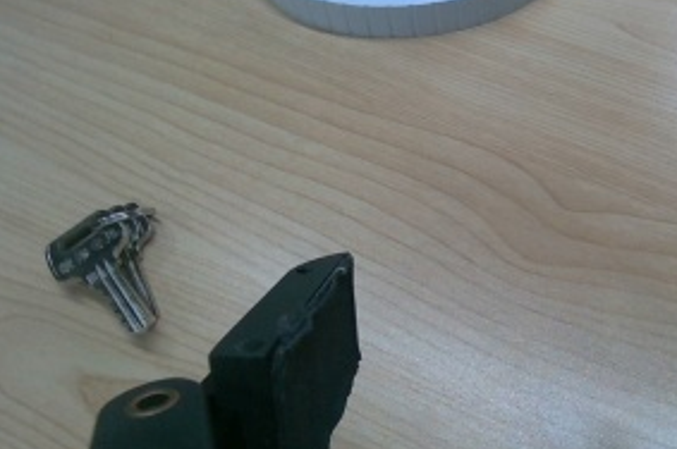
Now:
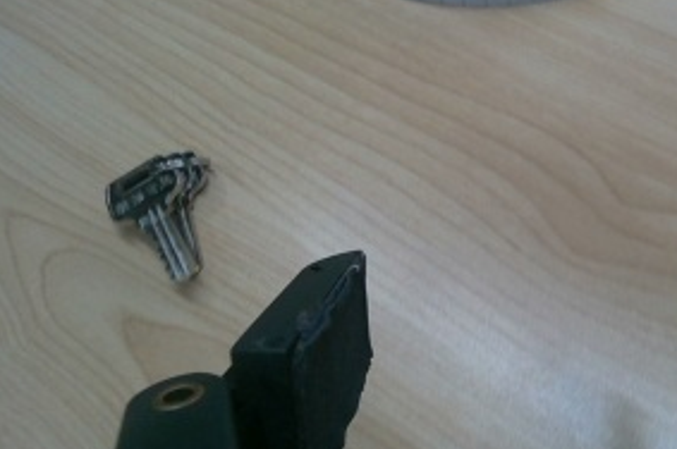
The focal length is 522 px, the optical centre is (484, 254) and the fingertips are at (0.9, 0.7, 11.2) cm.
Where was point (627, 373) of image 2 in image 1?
[589, 365]
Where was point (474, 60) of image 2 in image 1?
[409, 88]
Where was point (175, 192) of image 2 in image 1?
[122, 244]
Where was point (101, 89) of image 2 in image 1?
[26, 149]
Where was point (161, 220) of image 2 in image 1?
[110, 275]
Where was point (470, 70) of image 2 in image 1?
[405, 98]
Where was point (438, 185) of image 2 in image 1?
[388, 210]
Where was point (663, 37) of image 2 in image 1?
[582, 52]
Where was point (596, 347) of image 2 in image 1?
[557, 344]
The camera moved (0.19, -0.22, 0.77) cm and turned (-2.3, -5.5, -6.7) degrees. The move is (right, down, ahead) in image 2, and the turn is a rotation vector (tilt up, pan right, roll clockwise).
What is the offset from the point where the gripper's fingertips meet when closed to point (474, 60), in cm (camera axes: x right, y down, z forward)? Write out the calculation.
Match in image 1: (409, 88)
Lens distortion: small
Corrected for the turn = (409, 88) rotated by (2.3, 5.5, 6.7) degrees = (480, 61)
Shift in x = 480 - 474 = 6 px, too small to triangulate
Estimated depth: about 21.0 cm
Right of the camera = (x - centre x) * depth / focal length = (474 - 484) * 21.0 / 522 = -0.4 cm
Down from the camera = (y - centre y) * depth / focal length = (60 - 254) * 21.0 / 522 = -7.8 cm
From the fingertips = (right, down, depth) - fingertips = (-0.4, -7.8, 21.0) - (0.9, 0.7, 11.2) = (-1.3, -8.5, 9.8) cm
Would the fingertips close on that exact spot? no
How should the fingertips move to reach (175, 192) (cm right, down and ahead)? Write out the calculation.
Match in image 1: (122, 244)
Lens distortion: small
Corrected for the turn = (122, 244) rotated by (2.3, 5.5, 6.7) degrees = (195, 187)
Shift in x = 195 - 175 = 20 px
Pixels from centre = 195 - 484 = -289 px
Depth = (focal length * move right - pixels from centre * move ahead) / shift = (522 * 0.19 - (-289) * 0.77) / 20 = (99.18 - (-222.53)) / 20 = 321.71 / 20 = 16.1 cm
Right of the camera = (x - centre x) * depth / focal length = (175 - 484) * 16.1 / 522 = -9.5 cm
Down from the camera = (y - centre y) * depth / focal length = (192 - 254) * 16.1 / 522 = -1.9 cm
From the fingertips = (right, down, depth) - fingertips = (-9.5, -1.9, 16.1) - (0.9, 0.7, 11.2) = (-10.4, -2.6, 4.9) cm
Would the fingertips close on that exact spot? no
